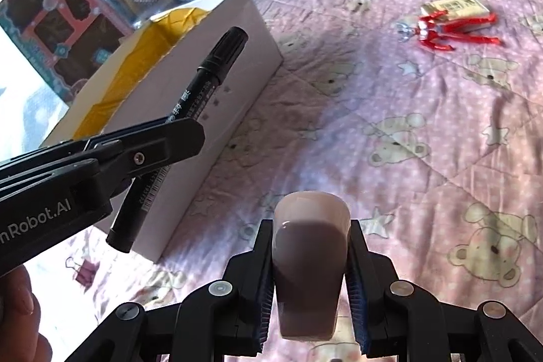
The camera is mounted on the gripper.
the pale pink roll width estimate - 2 cm.
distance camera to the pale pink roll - 9 cm.
